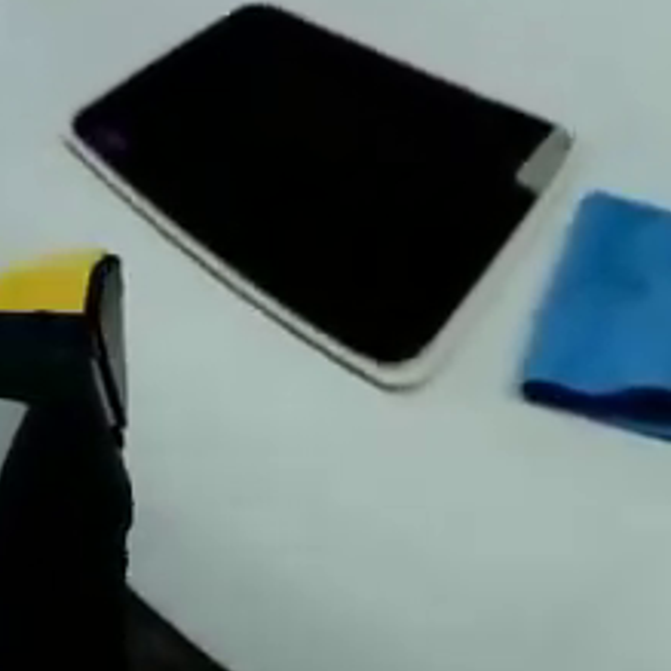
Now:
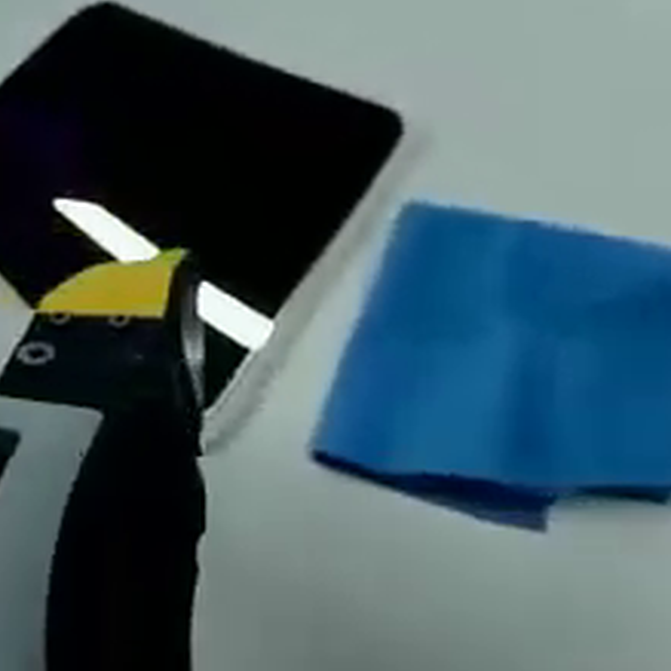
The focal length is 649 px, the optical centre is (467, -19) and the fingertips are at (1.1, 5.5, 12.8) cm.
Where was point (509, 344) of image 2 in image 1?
[670, 299]
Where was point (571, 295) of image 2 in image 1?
out of view
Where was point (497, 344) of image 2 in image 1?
[661, 298]
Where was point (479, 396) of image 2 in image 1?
[649, 333]
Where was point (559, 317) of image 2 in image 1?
out of view
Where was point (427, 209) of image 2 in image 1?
[606, 197]
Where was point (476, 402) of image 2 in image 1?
[647, 337]
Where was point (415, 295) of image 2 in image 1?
[598, 259]
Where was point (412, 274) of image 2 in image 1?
[595, 244]
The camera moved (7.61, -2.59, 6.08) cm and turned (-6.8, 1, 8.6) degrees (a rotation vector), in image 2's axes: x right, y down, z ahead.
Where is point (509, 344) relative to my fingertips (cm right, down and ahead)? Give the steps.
Same point in image 1: (670, 299)
Lens distortion: too large to triangulate
Depth ≈ 16.8 cm
Right of the camera ≈ 1.2 cm
Down from the camera ≈ 10.6 cm
From the fingertips = (right, down, depth) - fingertips = (1.2, 10.6, 16.8) - (1.1, 5.5, 12.8) = (0.1, 5.1, 4.0) cm
Would closing now pinch that exact spot? no
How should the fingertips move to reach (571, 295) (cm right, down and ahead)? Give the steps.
Same point in image 1: out of view, so can't triangulate
Depth ≈ 18.0 cm
Right of the camera ≈ 3.2 cm
Down from the camera ≈ 9.6 cm
From the fingertips = (right, down, depth) - fingertips = (3.2, 9.6, 18.0) - (1.1, 5.5, 12.8) = (2.1, 4.1, 5.2) cm
Would closing now pinch that exact spot? no
